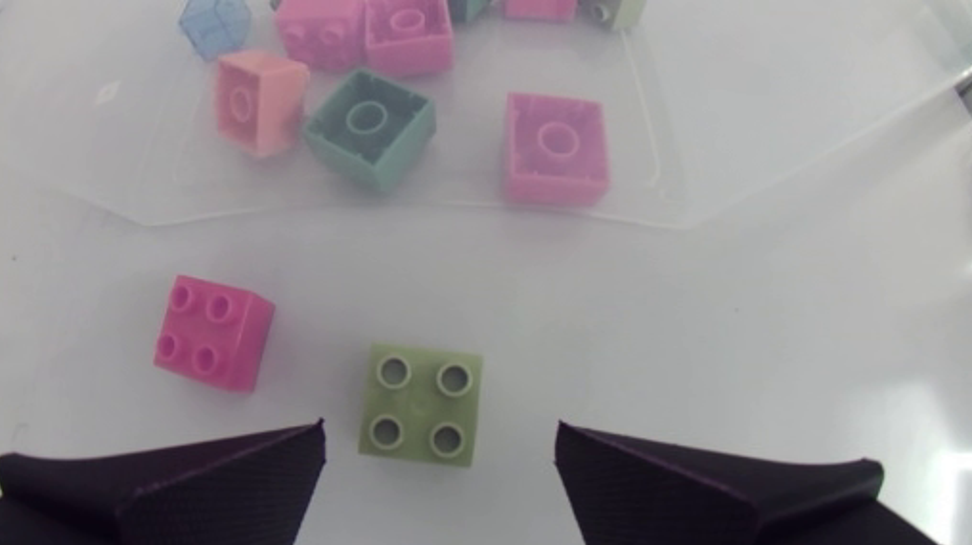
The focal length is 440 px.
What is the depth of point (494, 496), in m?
0.128
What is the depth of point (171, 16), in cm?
17.6
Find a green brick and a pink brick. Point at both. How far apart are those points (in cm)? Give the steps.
Green brick: pixel (421, 404), depth ≈ 11.4 cm
Pink brick: pixel (211, 329), depth ≈ 11.9 cm
Difference across the image ≈ 6.8 cm
Depth difference = 11.9 − 11.4 = 0.5 cm
Distance = √(difference across the image² + depth difference²) = √(6.8² + 0.5²) = 6.8 cm
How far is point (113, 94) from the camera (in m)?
0.165
